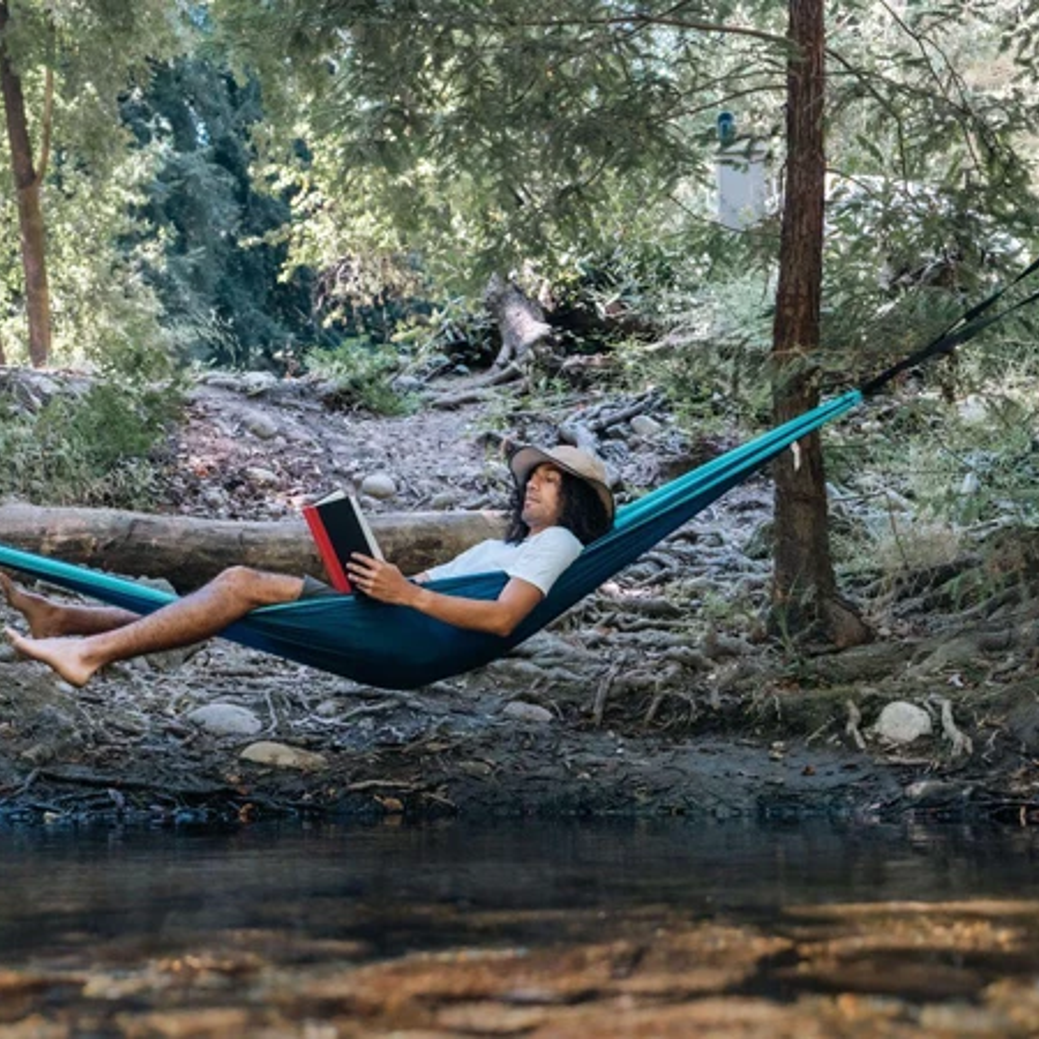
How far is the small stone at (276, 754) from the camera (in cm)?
427.0
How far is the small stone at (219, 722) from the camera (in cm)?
460.2
